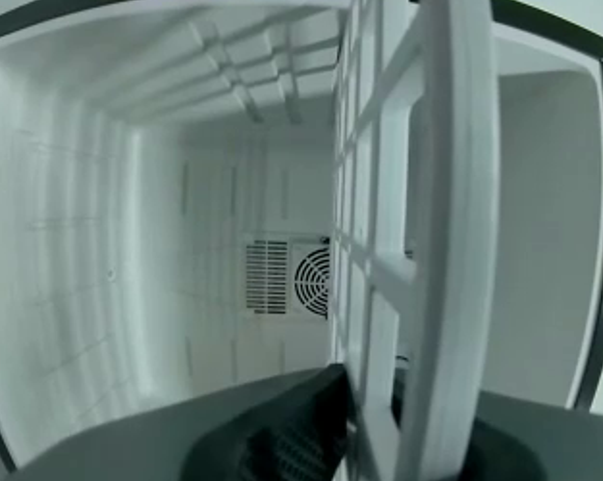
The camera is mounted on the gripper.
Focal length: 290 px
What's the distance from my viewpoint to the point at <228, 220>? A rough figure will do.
14 inches.

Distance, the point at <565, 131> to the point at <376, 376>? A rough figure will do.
8 inches.

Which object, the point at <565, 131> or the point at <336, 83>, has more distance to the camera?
The point at <336, 83>.

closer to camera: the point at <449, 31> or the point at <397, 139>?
The point at <449, 31>.

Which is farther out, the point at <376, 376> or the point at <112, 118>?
The point at <112, 118>.

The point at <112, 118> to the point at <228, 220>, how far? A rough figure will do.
7 inches.

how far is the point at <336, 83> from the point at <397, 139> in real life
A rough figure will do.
6 inches.

